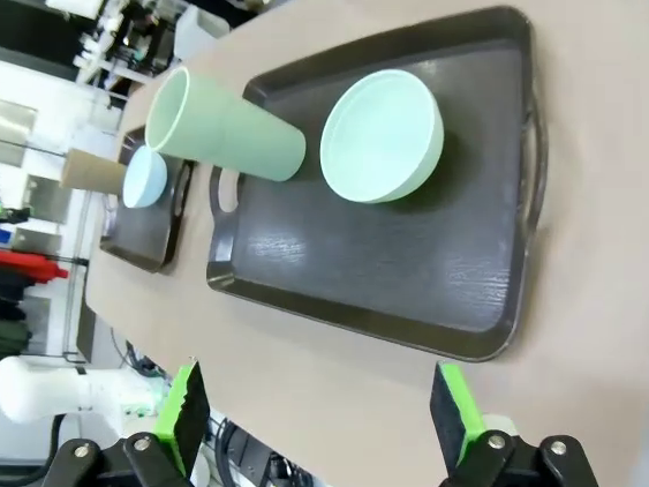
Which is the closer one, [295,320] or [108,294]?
[295,320]

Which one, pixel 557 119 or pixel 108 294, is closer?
pixel 557 119

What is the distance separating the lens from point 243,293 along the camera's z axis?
466 millimetres

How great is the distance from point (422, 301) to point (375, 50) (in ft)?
0.840

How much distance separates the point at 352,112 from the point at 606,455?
0.344m

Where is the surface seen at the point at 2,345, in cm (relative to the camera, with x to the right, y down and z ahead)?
(-310.4, 97.5, 311.5)

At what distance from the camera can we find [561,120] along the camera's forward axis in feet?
0.908

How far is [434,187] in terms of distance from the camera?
34.5 cm

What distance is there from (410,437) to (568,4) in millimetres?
395

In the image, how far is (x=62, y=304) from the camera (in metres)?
3.797

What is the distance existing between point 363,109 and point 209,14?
2.368 meters

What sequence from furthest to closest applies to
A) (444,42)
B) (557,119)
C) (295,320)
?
(295,320) > (444,42) > (557,119)

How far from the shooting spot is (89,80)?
296.9cm

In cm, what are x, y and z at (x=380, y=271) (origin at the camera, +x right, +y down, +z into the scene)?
(5.0, 2.5, 36.9)

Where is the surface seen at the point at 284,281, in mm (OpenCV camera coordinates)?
(-44, 41, 454)

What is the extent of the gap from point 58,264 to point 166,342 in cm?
391.7

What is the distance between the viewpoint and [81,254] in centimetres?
386.9

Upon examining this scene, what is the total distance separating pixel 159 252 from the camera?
0.696 metres

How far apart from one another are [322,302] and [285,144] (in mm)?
173

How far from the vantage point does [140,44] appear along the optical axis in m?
2.527

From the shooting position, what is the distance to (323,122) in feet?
1.481

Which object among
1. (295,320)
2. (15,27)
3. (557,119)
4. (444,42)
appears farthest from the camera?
(15,27)

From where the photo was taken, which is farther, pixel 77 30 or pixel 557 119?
pixel 77 30
